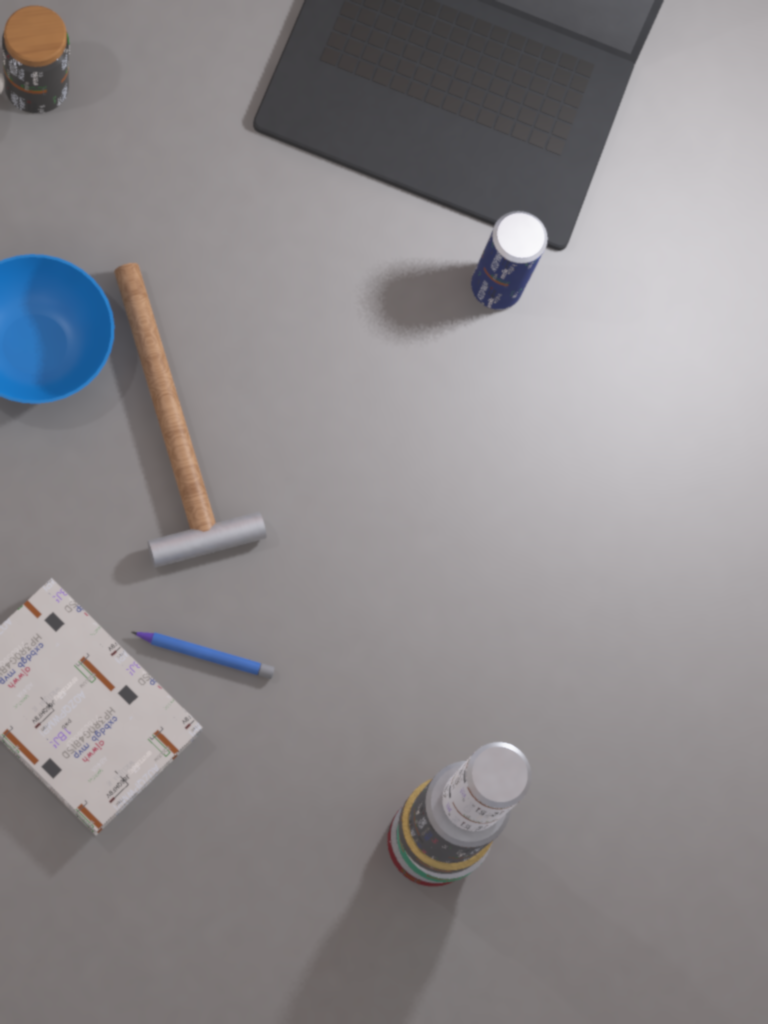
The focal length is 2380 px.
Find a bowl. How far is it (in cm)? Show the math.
Pixel: (50, 328)
Edges: (56, 400), (57, 258)
Apparent size = √((57 − 56)² + (400 − 258)²) = 142 px
Actual size ≈ 14.0 cm
Distance = focal length × actual size / apparent size = 2380 × 14.0 / 142 = 234.6 cm
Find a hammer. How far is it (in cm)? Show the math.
Pixel: (177, 441)
Edges: (134, 263), (210, 552)
Apparent size = √((210 − 134)² + (552 − 263)²) = 299 px
Actual size ≈ 29.9 cm
Distance = focal length × actual size / apparent size = 2380 × 29.9 / 299 = 238.0 cm
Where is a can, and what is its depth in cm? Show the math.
Pixel: (487, 786)
Edges: (463, 764), (509, 809)
Apparent size = √((509 − 463)² + (809 − 764)²) = 64 px
Actual size ≈ 5.1 cm
Distance = focal length × actual size / apparent size = 2380 × 5.1 / 64 = 189.7 cm
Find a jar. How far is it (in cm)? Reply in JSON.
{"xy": [35, 59], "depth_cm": 227.3}
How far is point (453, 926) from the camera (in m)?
2.213
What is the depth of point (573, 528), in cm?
233.6
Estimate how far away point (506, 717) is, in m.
2.275
